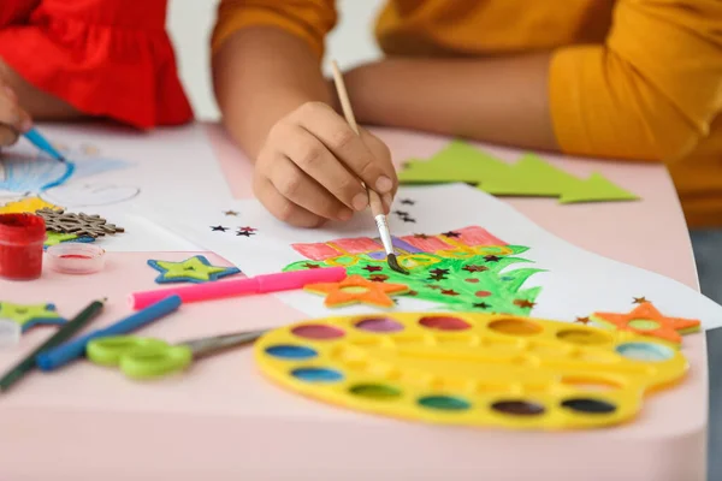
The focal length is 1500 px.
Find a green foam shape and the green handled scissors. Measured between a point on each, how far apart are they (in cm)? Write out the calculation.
Green foam shape: at (509, 177), depth: about 116.6 cm
Green handled scissors: at (160, 351), depth: about 77.6 cm
Gap across the image: about 24.4 cm
Depth gap = 116.6 - 77.6 = 39.0 cm
Total distance = sqrt(gap across the image^2 + depth gap^2) = sqrt(24.4^2 + 39.0^2) = 46.0 cm
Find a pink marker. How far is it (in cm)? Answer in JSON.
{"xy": [242, 286], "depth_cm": 87.5}
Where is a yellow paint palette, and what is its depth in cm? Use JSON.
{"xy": [471, 367], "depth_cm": 77.6}
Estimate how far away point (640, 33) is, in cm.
123.9
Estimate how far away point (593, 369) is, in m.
0.780
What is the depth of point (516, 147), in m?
1.275
